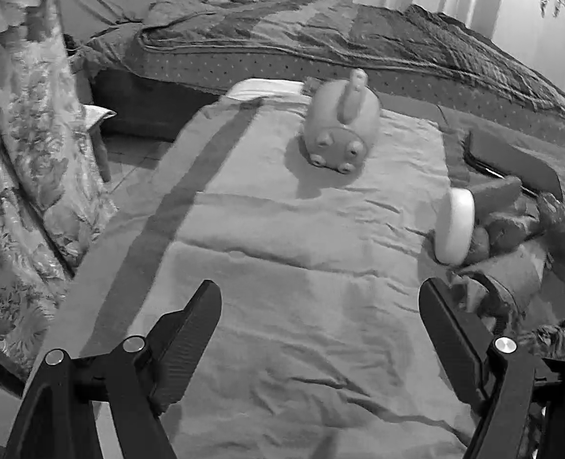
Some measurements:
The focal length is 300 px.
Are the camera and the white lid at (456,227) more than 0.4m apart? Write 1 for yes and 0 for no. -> 0
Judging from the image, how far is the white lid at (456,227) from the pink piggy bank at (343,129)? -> 0.130m
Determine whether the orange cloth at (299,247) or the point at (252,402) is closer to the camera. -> The point at (252,402)
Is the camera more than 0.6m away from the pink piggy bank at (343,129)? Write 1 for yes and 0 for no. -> 0
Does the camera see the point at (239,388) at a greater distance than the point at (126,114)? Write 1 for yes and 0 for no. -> 0
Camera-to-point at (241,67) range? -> 0.849m
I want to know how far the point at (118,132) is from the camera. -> 1.212m
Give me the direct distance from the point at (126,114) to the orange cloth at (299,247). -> 1.227m
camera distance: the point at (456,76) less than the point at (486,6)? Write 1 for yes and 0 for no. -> 1
